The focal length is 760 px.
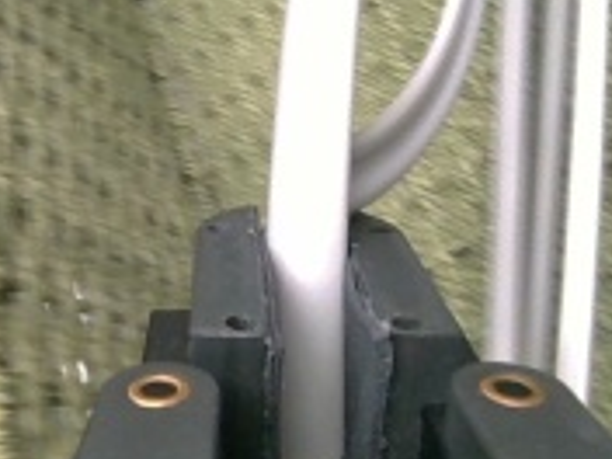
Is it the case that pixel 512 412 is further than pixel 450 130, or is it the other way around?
pixel 450 130

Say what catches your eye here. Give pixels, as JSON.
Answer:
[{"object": "white clothes hanger", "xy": [314, 74]}]

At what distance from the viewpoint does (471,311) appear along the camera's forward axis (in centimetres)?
22.6

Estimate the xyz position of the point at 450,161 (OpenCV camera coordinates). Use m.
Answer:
(0.044, -0.021, 0.243)

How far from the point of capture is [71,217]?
202 mm

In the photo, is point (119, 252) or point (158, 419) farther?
point (119, 252)

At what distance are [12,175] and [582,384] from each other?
0.503ft

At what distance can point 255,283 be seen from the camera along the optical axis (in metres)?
0.089

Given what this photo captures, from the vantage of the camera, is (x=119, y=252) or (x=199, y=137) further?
(x=199, y=137)

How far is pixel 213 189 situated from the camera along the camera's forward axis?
0.284 m

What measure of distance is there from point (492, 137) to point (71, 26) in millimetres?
148

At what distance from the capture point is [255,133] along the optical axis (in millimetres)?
283

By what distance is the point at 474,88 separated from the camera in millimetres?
246

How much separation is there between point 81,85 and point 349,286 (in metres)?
0.182

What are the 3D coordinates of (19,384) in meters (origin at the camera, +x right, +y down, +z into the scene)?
(-0.061, 0.033, 0.153)

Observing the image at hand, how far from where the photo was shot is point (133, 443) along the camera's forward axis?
0.064m

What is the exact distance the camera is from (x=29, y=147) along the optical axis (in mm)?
200

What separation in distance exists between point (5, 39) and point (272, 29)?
0.109m
